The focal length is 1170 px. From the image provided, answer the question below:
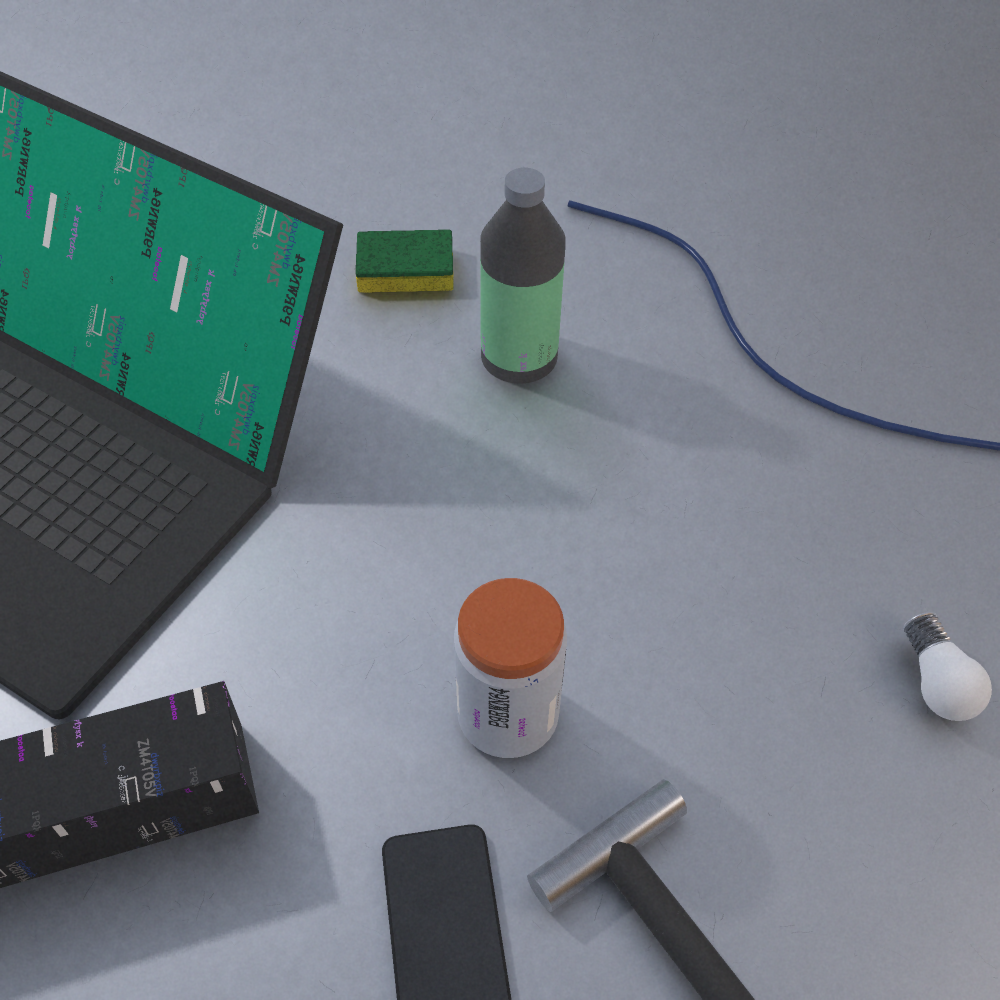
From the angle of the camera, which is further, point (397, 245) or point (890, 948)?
point (397, 245)

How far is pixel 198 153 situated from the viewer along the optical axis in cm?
118.1

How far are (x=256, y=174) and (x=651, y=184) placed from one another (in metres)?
0.392

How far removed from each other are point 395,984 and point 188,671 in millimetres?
267

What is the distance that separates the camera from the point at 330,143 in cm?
119.2

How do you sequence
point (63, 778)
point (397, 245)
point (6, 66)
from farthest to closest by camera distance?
point (6, 66) > point (397, 245) > point (63, 778)

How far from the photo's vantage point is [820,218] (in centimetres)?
113.1

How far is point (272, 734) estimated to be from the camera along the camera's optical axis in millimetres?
810

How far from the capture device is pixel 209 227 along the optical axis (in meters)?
0.884

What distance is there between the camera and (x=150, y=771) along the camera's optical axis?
72.1 centimetres

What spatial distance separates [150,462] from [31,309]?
0.182m

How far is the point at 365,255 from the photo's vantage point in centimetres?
105.8

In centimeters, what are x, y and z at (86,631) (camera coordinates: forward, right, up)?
(84.3, -29.8, -9.5)

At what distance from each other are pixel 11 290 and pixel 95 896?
1.701 feet

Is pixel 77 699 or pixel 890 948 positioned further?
pixel 77 699

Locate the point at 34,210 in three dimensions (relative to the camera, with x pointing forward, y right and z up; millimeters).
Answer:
(956, -380, 237)

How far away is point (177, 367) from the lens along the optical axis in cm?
93.1
